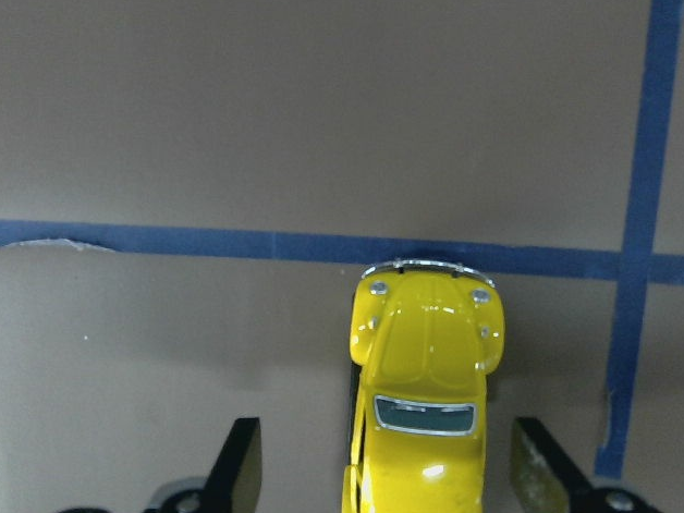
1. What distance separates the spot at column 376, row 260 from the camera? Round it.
18 cm
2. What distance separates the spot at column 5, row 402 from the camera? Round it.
19 cm
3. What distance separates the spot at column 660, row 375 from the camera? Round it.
17 cm
